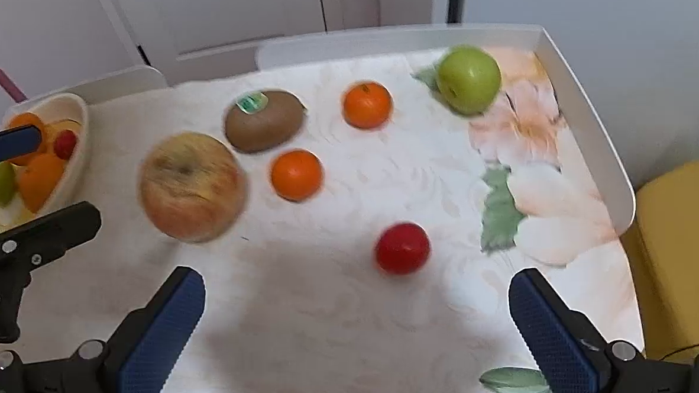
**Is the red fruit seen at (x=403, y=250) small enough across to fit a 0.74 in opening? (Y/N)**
N

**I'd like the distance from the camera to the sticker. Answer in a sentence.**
The range from the camera to the sticker is 10.3 in.

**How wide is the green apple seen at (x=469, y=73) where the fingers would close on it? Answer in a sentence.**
The real-world width of the green apple seen at (x=469, y=73) is close to 2.0 in.

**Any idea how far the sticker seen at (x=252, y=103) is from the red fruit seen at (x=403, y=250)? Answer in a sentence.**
The Euclidean distance from the sticker seen at (x=252, y=103) to the red fruit seen at (x=403, y=250) measures 6.0 in.

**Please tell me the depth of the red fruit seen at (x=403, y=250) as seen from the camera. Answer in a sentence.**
The z-distance from the camera to the red fruit seen at (x=403, y=250) is 8.0 in.

